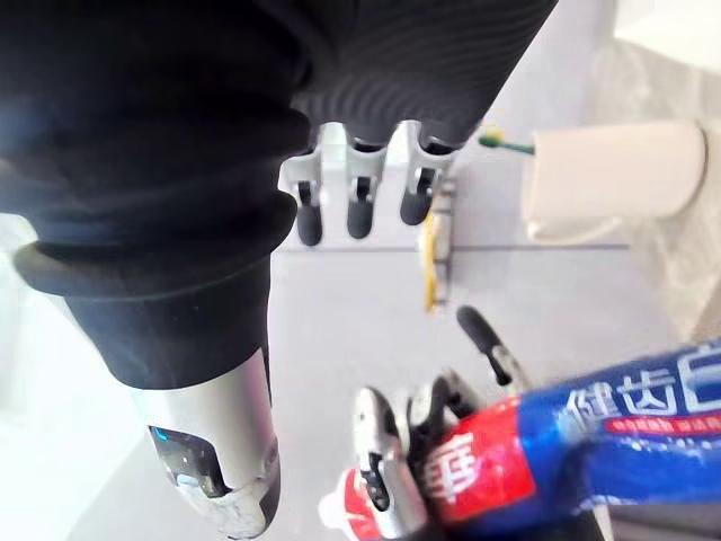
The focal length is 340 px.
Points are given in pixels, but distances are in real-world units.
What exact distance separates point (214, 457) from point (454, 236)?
2.411 ft

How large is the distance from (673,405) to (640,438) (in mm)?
16

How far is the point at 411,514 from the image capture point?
152 mm

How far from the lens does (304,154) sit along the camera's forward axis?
0.546 feet

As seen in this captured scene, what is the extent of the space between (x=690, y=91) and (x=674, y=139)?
0.085m

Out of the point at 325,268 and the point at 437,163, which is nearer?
the point at 437,163

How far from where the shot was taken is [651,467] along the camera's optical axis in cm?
11.8

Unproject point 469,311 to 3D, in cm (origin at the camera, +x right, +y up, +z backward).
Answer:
(9.7, -2.6, -27.9)

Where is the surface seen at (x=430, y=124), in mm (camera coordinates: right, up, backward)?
(24, 46, -101)

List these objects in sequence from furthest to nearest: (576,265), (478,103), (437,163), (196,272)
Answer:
(576,265) > (437,163) > (478,103) > (196,272)

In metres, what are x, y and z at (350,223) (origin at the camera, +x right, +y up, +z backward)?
(0.000, 0.033, -0.200)

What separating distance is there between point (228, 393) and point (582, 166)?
0.366 meters

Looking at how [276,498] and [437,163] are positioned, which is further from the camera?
[437,163]

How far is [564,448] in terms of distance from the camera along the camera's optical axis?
0.428ft

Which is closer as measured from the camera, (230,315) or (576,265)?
(230,315)

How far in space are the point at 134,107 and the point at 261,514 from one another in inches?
3.95

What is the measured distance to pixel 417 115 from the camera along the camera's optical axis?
93 mm

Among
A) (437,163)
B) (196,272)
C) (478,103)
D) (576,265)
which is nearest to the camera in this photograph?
(196,272)

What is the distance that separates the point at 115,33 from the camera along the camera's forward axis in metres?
0.037

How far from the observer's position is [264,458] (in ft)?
0.288

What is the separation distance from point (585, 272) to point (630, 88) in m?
0.385

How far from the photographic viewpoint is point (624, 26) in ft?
1.347

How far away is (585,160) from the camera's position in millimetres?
315
